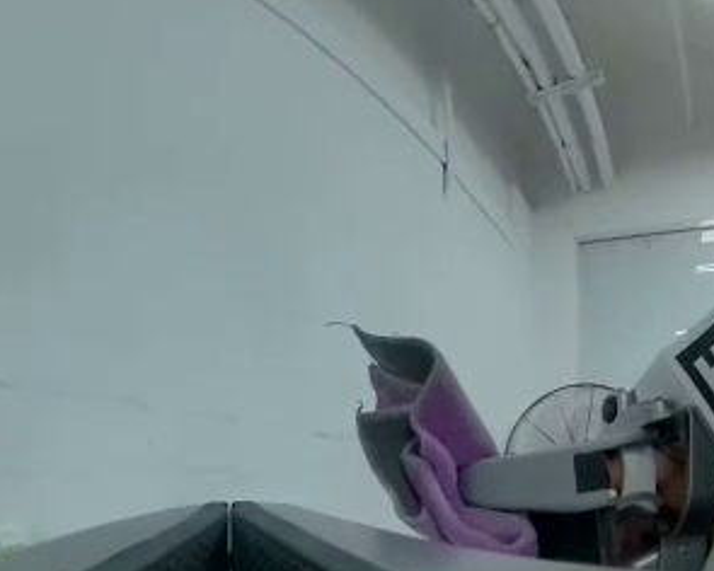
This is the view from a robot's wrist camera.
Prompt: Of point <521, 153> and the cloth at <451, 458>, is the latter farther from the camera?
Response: No.

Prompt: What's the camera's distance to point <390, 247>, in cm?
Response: 119.3 cm.

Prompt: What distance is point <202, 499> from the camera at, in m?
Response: 0.592 m.

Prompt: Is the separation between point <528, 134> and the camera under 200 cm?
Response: No.

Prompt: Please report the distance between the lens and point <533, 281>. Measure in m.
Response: 2.506 m.

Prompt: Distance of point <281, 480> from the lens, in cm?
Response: 75.0 cm.

